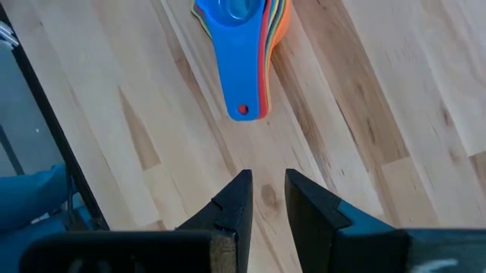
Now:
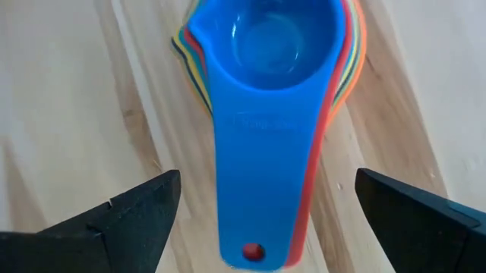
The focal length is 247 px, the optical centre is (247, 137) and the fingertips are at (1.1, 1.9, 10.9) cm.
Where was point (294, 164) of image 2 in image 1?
[251, 60]
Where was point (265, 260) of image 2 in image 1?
[249, 113]
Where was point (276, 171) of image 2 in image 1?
[244, 65]
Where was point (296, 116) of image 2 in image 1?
[249, 36]
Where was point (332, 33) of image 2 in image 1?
out of view
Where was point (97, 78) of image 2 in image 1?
[158, 43]
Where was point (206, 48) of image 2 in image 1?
[205, 12]
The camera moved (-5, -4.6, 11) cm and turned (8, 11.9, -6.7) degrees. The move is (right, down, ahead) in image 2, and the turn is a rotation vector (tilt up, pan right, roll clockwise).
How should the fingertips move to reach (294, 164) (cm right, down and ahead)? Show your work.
Same point in image 1: (251, 60)
Lens distortion: small
Without the rotation = (251, 60) rotated by (-8, -11.9, 6.7) degrees = (207, 94)
Parallax in x = 207 - 294 = -87 px
Pixels from centre = 207 - 247 = -40 px
Depth = (focal length * move right - pixels from centre * move ahead) / parallax = (247 * (-5) - (-40) * 11) / (-87) = (-1235 - (-440)) / (-87) = -795 / (-87) = 9.1 cm
Right of the camera = (x - centre x) * depth / focal length = (294 - 247) * 9.1 / 247 = 1.7 cm
Down from the camera = (y - centre y) * depth / focal length = (164 - 137) * 9.1 / 247 = 1.0 cm
Offset = (right, down, depth) - fingertips = (1.7, 1.0, 9.1) - (1.1, 1.9, 10.9) = (0.6, -0.9, -1.8) cm
Between the fingers? maybe
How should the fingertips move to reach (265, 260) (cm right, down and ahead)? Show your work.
Same point in image 1: (249, 113)
Lens distortion: small
Without the rotation = (249, 113) rotated by (-8, -11.9, 6.7) degrees = (198, 145)
Parallax in y = 145 - 260 = -115 px
Pixels from centre = 145 - 137 = 8 px
Depth = (focal length * move down - pixels from centre * move ahead) / parallax = (247 * (-4.6) - 8 * 11) / (-115) = (-1136.2 - 88) / (-115) = -1224.2 / (-115) = 10.6 cm
Right of the camera = (x - centre x) * depth / focal length = (265 - 247) * 10.6 / 247 = 0.8 cm
Down from the camera = (y - centre y) * depth / focal length = (260 - 137) * 10.6 / 247 = 5.3 cm
Offset = (right, down, depth) - fingertips = (0.8, 5.3, 10.6) - (1.1, 1.9, 10.9) = (-0.3, 3.4, -0.3) cm
Between the fingers? no
